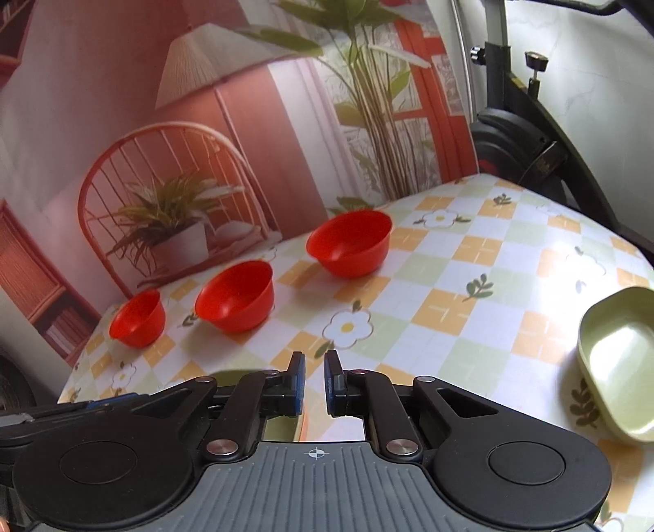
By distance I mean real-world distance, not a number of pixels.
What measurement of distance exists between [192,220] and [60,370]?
1139 mm

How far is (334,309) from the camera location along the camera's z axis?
37.0 centimetres

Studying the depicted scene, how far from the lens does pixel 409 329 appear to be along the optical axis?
305 millimetres

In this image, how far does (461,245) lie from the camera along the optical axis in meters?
0.370

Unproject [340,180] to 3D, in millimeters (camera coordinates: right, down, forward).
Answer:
(58, -228, 635)

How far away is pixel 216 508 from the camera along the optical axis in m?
0.039

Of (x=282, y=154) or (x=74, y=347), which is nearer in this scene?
(x=282, y=154)

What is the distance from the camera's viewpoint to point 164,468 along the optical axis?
0.151 ft

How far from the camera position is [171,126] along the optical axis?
0.487m

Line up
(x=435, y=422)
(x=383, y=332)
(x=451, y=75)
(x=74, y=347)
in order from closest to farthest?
1. (x=435, y=422)
2. (x=383, y=332)
3. (x=451, y=75)
4. (x=74, y=347)

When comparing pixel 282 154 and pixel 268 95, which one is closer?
pixel 268 95

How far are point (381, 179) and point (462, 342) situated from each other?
0.476m

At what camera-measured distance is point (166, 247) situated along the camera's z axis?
2.114ft

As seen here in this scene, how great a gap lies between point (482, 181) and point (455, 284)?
0.957ft

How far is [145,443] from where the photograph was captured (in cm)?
5.3

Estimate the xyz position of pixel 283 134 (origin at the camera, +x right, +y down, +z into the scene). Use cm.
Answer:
(-6.1, -30.3, 55.8)

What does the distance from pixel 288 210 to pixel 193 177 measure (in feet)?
0.724

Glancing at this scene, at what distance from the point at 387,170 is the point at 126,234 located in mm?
605

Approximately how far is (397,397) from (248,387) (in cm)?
4.4

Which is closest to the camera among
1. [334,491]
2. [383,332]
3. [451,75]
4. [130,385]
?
[334,491]

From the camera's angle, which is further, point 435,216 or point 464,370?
point 435,216

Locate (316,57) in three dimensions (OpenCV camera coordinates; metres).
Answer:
(0.005, -0.446, 0.476)

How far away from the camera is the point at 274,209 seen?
25.82 inches
